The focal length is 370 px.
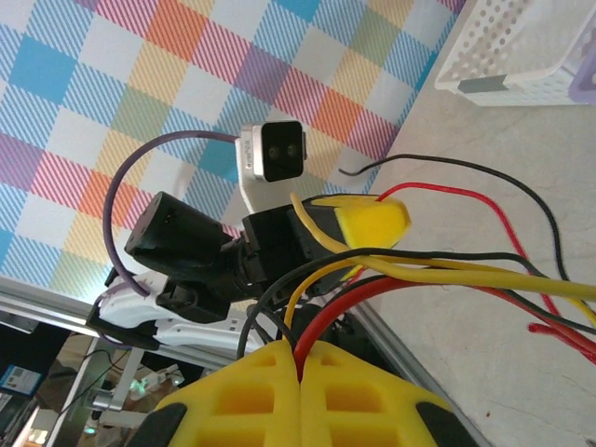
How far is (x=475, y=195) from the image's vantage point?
0.468 metres

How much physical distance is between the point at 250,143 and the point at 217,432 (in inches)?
8.54

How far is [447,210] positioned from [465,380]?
23.1 centimetres

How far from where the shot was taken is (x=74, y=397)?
786mm

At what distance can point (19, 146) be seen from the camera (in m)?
0.662

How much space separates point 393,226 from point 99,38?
68.1cm

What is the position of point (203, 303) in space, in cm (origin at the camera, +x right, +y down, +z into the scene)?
(-8.2, 7.2, 33.4)

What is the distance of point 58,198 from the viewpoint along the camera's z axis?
27.42 inches

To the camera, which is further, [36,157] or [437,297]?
[36,157]

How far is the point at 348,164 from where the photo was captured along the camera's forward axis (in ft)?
2.633

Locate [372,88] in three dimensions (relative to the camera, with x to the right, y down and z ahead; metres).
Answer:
(0.166, -0.288, 0.774)

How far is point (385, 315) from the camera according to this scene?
555 mm

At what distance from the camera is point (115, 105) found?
2.222ft

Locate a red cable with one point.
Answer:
(349, 299)

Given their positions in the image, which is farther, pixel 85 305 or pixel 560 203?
pixel 85 305

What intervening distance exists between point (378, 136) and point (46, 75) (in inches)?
25.58

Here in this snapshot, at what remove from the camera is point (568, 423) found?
11.39 inches

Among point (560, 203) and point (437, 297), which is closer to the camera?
point (560, 203)
